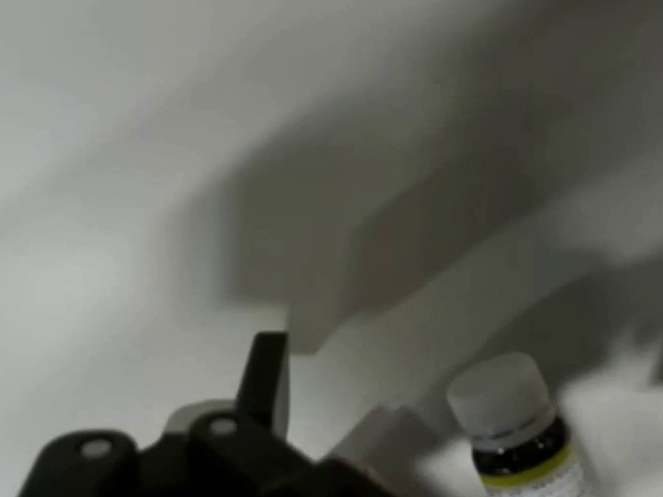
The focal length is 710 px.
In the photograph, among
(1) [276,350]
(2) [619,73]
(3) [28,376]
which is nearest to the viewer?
(1) [276,350]

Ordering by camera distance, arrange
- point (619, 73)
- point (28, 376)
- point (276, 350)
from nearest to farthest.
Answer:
point (276, 350), point (619, 73), point (28, 376)

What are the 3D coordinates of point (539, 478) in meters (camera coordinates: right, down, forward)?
(0.045, 0.050, 0.152)

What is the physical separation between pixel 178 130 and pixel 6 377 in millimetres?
78

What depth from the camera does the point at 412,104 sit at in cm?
16.8

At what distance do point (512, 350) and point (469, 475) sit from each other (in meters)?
0.035

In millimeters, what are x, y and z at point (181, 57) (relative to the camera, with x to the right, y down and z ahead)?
(-35, -44, 170)

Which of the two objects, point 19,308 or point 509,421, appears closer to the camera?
point 509,421

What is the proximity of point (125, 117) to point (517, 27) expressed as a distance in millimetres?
94

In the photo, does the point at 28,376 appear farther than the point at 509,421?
Yes

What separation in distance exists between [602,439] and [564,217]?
58 millimetres

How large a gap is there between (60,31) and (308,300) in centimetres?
8.5

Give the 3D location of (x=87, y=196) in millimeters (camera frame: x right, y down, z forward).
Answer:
(-59, -12, 176)

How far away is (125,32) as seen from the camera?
0.558 feet

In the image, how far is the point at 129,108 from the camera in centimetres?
17.2

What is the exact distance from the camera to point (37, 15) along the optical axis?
17.1 centimetres

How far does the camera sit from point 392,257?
173mm

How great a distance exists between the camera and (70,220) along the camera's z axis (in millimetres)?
177

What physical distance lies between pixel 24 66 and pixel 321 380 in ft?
0.340

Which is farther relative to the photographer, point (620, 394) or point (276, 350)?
point (620, 394)

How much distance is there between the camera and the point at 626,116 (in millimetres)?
165

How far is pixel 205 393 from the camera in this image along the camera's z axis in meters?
0.182

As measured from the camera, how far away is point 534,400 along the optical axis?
15.5 centimetres
